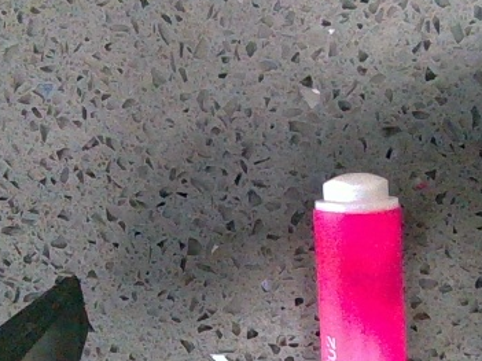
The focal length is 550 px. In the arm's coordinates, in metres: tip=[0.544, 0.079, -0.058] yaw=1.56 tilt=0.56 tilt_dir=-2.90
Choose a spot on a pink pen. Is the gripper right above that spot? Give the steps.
Pink pen: pixel (359, 265)
Going straight down, the gripper lands at: (300, 286)
Offset right in the picture ≈ 0.011 m
Offset up in the picture ≈ 0.007 m
Picture right, in the arm's axes = (cos(yaw), sin(yaw)) = (cos(1.56), sin(1.56)) = (0.011, 1.000)
Picture up, in the arm's axes = (-sin(yaw), cos(yaw)) = (-1.000, 0.011)
Move = offset right × picture right + offset up × picture up = 0.011 × (0.011, 1.000) + 0.007 × (-1.000, 0.011) = (-0.007, 0.011) m
New position = tip + move = (0.544, 0.079) + (-0.007, 0.011) = (0.537, 0.090) m
Length of the move = √((-0.007)² + 0.011²) = 0.013 m
Lined up (within 0.02 m)? 0.013 < 0.02, so yes
